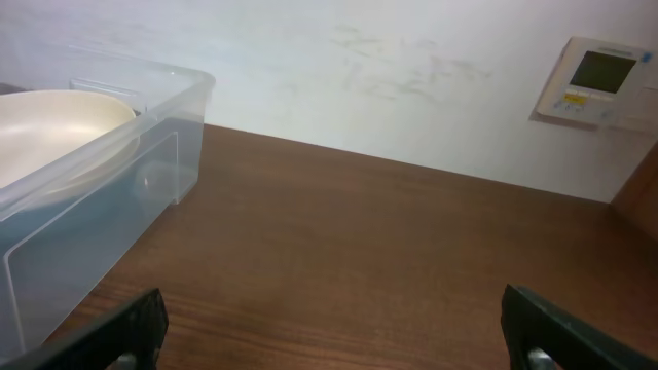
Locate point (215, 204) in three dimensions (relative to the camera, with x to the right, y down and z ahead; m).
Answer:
(-0.136, 0.025, 0.409)

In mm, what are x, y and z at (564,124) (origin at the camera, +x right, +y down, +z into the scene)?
(428, -106, 592)

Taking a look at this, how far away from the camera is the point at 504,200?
0.57 meters

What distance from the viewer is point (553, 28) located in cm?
52.0

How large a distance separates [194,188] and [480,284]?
36.1 cm

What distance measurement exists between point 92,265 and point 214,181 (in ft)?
0.67

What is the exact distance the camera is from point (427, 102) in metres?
0.59

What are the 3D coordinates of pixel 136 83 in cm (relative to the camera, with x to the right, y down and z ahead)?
(-23.5, -12.4, 40.9)

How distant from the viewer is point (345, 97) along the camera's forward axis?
59.0cm

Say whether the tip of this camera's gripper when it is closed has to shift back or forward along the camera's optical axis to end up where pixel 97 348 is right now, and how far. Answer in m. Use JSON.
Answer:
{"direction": "back", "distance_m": 0.026}

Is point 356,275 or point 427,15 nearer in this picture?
point 356,275

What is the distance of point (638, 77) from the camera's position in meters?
0.55

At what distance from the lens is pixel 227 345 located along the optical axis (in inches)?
10.01

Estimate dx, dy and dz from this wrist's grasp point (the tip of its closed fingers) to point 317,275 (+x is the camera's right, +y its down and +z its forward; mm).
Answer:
(-9, 58, 240)

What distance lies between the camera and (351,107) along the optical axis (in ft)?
1.96

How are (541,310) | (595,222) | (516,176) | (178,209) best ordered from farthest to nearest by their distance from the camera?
1. (516,176)
2. (595,222)
3. (178,209)
4. (541,310)

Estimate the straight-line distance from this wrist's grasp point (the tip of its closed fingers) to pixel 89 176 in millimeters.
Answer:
203

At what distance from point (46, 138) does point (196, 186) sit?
17.5 centimetres

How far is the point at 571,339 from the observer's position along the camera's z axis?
68 millimetres

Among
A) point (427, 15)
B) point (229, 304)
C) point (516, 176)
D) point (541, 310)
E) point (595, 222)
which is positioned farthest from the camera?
point (516, 176)

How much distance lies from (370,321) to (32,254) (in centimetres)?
25.1

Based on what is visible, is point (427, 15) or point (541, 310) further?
point (427, 15)

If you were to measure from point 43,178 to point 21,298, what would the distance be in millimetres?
76

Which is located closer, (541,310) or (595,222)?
(541,310)

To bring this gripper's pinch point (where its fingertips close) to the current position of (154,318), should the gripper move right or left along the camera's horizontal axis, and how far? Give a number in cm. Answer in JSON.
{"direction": "left", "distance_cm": 4.6}

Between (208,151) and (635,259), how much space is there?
25.86 inches

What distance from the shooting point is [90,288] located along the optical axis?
271mm
